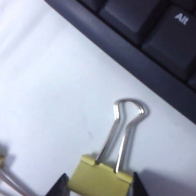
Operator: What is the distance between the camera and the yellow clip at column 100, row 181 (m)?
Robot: 0.101 m
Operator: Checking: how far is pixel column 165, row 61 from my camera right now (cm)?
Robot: 8.7 cm
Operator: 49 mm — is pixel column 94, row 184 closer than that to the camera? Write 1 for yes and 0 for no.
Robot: 0
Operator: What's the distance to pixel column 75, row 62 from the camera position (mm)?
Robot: 113 mm
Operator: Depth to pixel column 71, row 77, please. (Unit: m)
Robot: 0.113 m
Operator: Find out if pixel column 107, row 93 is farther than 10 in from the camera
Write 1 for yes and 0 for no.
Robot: 0
